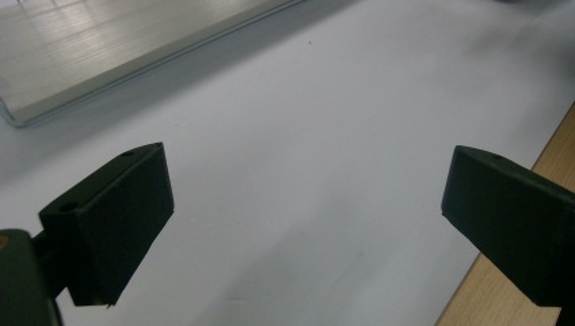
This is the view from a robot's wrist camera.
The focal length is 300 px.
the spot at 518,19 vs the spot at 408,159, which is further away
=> The spot at 518,19.
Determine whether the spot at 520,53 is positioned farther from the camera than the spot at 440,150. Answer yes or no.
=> Yes.
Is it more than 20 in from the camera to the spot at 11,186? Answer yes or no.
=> No.
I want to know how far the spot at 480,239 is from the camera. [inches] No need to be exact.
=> Roughly 3 in.
